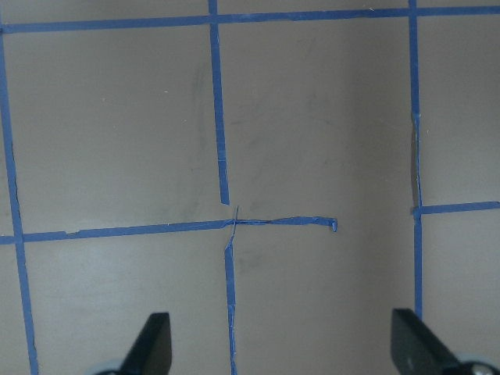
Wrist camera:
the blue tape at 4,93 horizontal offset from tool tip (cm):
left 29.6
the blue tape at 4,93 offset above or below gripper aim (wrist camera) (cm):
up 13.9
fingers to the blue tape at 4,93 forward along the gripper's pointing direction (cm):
26.2
